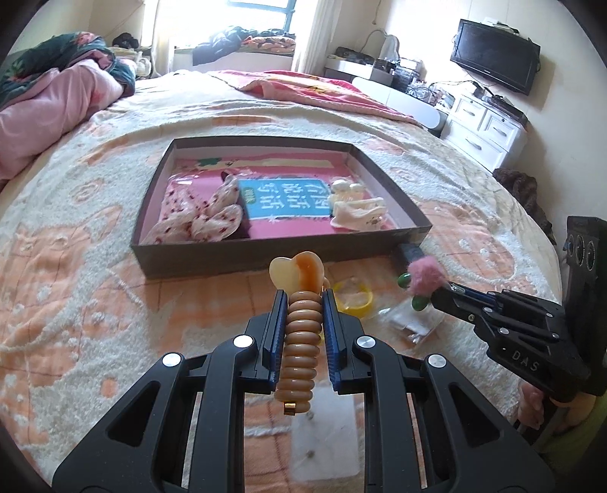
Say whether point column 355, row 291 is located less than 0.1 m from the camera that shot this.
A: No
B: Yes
A
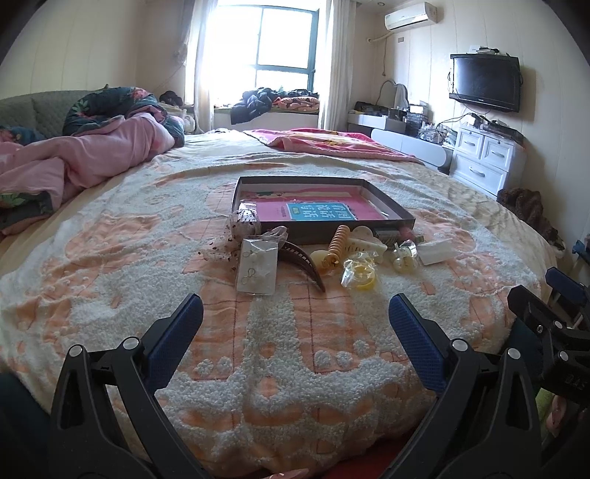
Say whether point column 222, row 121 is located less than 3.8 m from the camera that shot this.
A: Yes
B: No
A
